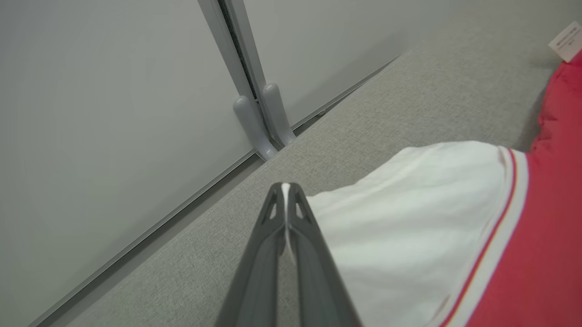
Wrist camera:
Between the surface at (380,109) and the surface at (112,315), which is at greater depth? surface at (380,109)
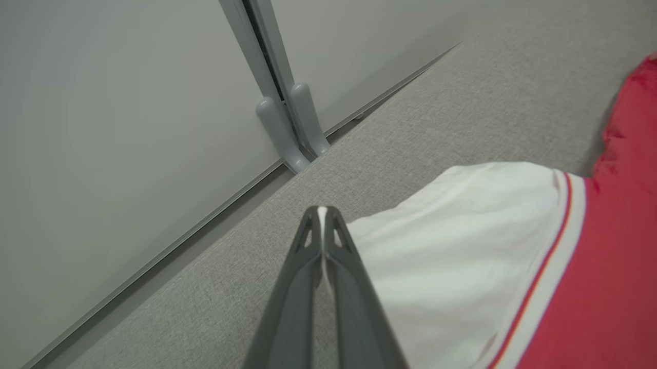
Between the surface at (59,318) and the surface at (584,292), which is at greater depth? surface at (59,318)
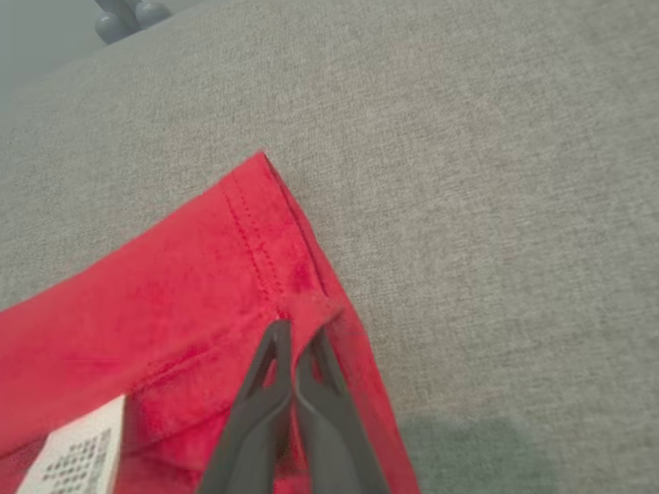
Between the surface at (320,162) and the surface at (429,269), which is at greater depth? surface at (320,162)
